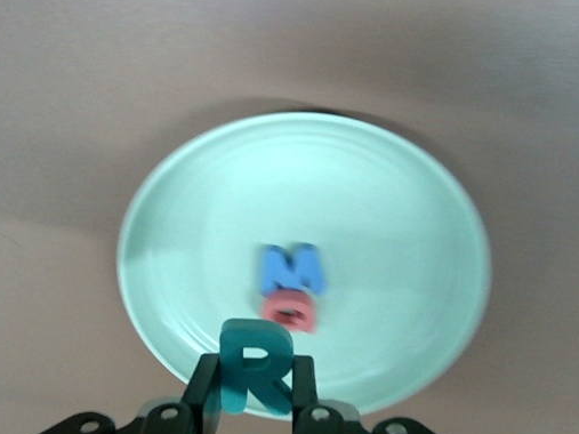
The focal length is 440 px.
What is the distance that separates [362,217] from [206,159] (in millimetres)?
90

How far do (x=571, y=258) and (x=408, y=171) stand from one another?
119 millimetres

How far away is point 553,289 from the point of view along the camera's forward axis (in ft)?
0.88

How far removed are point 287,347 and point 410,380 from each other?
15.6 cm

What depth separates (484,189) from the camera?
24.1cm

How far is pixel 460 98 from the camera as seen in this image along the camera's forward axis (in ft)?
0.73

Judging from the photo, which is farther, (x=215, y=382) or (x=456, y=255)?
(x=456, y=255)

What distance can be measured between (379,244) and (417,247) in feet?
0.07

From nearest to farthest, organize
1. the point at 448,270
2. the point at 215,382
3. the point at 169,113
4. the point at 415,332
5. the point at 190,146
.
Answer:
the point at 215,382 → the point at 190,146 → the point at 169,113 → the point at 448,270 → the point at 415,332

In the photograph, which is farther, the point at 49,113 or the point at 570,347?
the point at 570,347

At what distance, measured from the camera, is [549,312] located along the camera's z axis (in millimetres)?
275

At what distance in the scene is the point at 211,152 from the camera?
0.22 meters

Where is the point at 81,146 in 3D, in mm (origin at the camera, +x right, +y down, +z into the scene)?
(-113, -38, 238)

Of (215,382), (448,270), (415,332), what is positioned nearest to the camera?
(215,382)

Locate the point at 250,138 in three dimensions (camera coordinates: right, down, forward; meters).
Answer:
(-0.019, -0.039, 0.222)

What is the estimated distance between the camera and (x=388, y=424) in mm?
111

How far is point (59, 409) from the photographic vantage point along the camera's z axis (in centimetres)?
32.9

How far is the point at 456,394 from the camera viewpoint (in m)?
0.31

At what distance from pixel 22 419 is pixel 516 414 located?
37.2 cm

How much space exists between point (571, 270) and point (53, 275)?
31.7 centimetres

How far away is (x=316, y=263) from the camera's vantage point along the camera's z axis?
251mm

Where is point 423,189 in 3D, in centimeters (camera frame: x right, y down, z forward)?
(6.9, -1.4, 23.0)

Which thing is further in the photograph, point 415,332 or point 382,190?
point 415,332
